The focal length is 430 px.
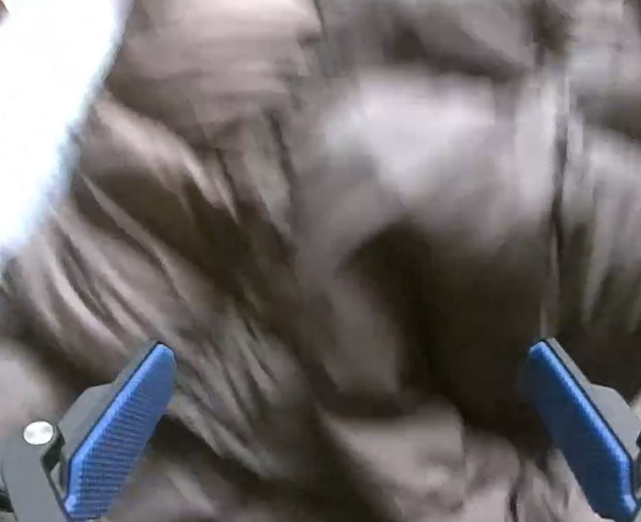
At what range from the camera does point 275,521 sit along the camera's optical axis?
0.200 metres

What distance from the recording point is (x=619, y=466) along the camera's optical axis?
2.42 inches

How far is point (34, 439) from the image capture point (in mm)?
69

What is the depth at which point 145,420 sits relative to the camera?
0.332ft

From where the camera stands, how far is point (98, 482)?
7.3 cm

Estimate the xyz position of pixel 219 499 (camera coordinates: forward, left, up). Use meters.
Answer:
(0.206, 0.056, -0.130)

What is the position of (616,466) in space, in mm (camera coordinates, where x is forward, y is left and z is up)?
(62, -56, -41)

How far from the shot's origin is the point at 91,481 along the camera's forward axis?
70 millimetres

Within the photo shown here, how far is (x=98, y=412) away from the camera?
0.275 ft

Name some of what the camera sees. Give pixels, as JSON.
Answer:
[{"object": "blue-striped bedsheet", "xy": [18, 139]}]

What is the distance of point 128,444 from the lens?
0.090 metres
